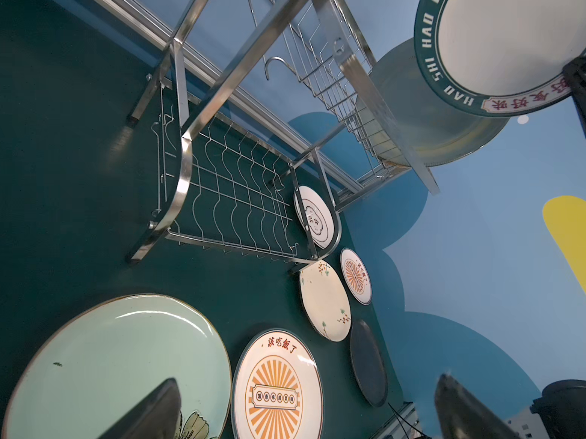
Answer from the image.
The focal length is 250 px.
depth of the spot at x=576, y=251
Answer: 566 millimetres
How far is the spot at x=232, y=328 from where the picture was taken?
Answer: 383 millimetres
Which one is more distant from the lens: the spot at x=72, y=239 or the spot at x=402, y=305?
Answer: the spot at x=402, y=305
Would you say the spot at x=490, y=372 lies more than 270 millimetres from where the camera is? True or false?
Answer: true
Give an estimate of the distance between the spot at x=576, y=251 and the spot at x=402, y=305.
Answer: 441 millimetres
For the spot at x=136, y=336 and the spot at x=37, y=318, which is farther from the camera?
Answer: the spot at x=136, y=336
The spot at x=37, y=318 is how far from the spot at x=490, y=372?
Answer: 902 millimetres
